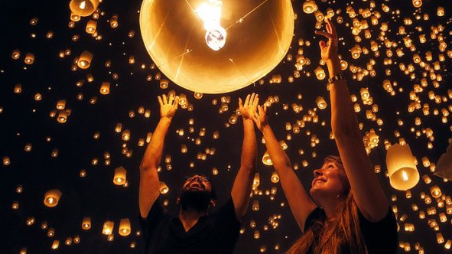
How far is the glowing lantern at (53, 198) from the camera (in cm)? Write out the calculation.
Edge pixels: (43, 198), (60, 198)
True size ≈ 25.5 cm
Size in pixels = 60 - 43 = 17 px
Focal length ≈ 400 px
Depth = focal length · true size / size in pixels = 400 · 25.5 / 17 = 600.0 cm
